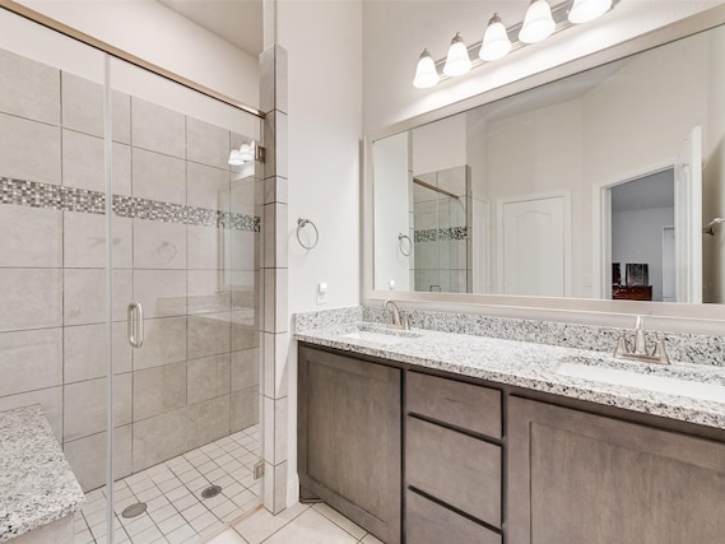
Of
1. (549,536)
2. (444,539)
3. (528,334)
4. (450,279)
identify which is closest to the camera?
(549,536)

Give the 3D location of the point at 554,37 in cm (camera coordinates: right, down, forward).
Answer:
(88, -108, 153)

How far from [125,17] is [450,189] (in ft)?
7.43

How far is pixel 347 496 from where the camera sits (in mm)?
1582

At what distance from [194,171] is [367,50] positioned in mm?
1433

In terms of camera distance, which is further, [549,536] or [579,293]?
[579,293]

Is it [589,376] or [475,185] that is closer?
[589,376]

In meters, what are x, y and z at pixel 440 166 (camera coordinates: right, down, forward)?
(0.46, -0.63, 1.98)

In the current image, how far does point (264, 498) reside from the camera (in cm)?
176

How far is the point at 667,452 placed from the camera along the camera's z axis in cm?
86

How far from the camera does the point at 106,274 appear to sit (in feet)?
4.70

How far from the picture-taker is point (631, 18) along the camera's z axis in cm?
135

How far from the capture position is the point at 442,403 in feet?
4.12

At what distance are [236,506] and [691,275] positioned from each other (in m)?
2.25

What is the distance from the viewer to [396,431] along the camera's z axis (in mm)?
1395

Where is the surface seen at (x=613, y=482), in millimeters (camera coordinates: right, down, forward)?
(701, 587, 935)

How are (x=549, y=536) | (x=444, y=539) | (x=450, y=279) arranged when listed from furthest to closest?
(x=450, y=279) → (x=444, y=539) → (x=549, y=536)

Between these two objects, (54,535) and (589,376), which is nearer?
(54,535)

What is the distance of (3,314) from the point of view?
4.68ft

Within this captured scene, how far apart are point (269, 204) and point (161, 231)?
1.75 feet

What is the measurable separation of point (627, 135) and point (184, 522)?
2.60 metres

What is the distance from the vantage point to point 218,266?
5.98 feet

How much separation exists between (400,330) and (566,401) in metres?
1.00
